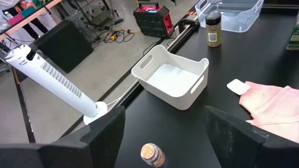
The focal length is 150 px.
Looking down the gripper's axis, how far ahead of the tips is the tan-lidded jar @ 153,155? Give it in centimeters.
14.5
